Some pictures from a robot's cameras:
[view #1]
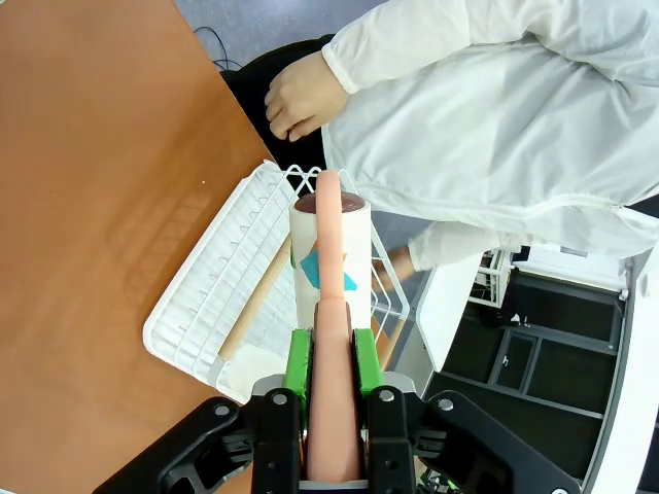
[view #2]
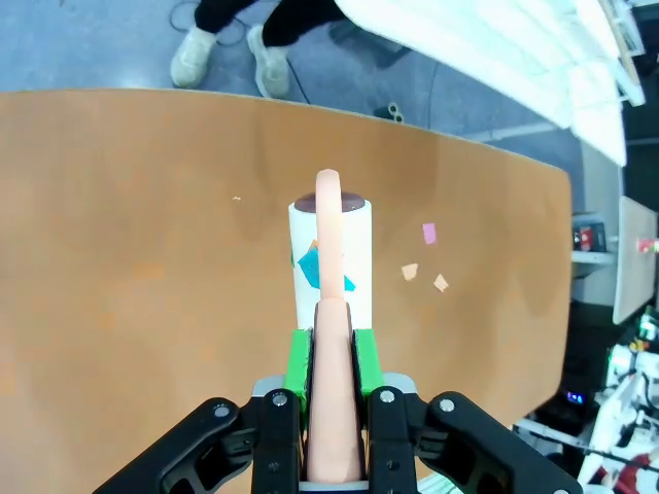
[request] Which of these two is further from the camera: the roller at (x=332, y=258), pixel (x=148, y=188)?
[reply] pixel (x=148, y=188)
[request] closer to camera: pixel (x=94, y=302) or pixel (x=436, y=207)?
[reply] pixel (x=94, y=302)
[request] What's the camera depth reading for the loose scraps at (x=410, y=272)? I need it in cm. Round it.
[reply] 52 centimetres
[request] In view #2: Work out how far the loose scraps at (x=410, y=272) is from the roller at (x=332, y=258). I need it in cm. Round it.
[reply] 38 centimetres
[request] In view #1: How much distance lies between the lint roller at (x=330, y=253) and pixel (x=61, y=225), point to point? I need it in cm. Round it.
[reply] 31 centimetres
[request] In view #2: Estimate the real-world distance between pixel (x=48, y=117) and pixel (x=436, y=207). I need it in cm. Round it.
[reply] 52 centimetres
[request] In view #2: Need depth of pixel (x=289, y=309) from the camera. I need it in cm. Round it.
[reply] 43 centimetres
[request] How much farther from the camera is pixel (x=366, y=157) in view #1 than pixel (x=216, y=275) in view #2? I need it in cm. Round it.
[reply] 15 centimetres
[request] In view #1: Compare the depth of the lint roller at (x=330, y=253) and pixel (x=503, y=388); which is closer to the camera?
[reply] the lint roller at (x=330, y=253)
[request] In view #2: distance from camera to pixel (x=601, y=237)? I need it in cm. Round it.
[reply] 188 centimetres
